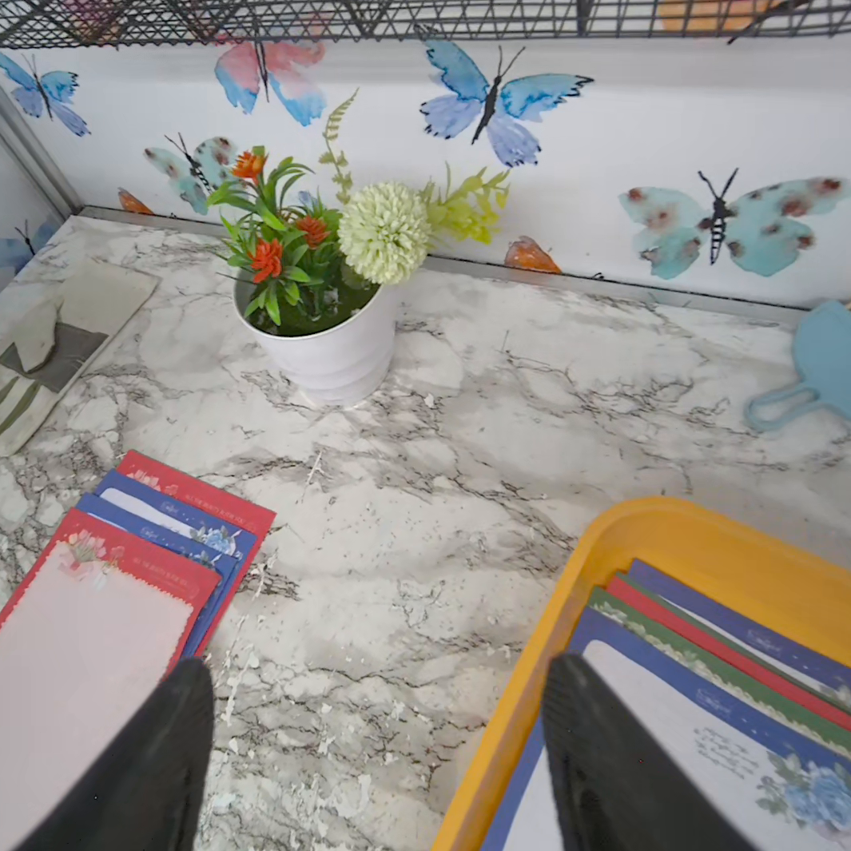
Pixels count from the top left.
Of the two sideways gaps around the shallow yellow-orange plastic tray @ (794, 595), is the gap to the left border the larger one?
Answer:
yes
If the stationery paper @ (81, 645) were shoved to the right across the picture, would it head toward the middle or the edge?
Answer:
the middle
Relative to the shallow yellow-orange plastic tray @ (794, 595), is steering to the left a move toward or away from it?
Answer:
away from
